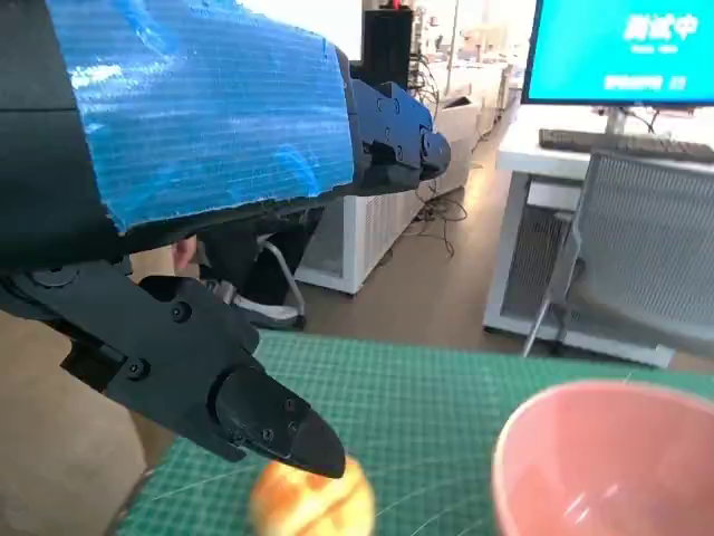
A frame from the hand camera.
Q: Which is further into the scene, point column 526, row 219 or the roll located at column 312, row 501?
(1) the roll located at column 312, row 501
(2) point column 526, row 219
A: 2
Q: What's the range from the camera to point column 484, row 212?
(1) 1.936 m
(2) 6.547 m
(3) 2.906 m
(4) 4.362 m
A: 3
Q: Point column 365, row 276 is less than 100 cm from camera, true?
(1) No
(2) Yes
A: 1
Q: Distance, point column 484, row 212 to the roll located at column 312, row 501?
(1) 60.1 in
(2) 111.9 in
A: 2
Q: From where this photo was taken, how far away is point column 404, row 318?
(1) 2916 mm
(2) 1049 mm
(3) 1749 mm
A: 3
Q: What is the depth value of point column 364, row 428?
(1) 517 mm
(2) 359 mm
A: 2
